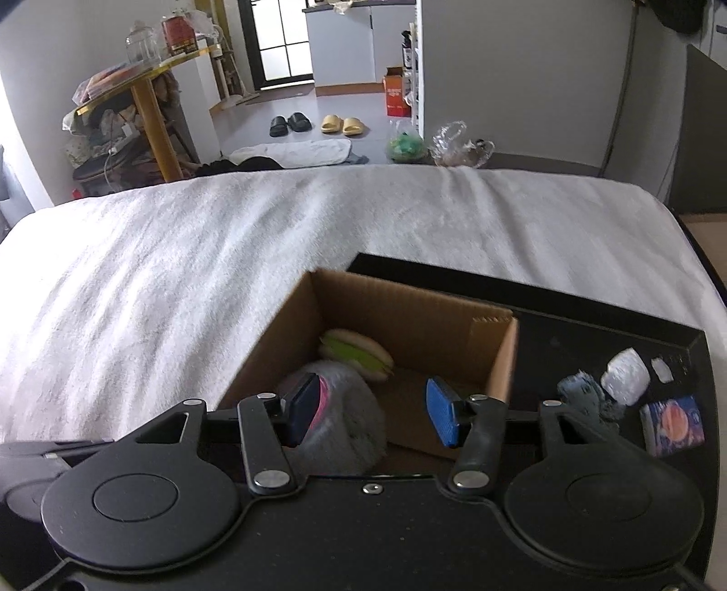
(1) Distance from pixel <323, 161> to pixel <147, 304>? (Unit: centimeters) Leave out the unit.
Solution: 125.9
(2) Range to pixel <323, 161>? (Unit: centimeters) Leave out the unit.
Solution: 144.9
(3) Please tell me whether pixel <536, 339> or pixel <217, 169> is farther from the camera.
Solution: pixel <217, 169>
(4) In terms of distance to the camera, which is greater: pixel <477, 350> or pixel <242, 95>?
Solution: pixel <242, 95>
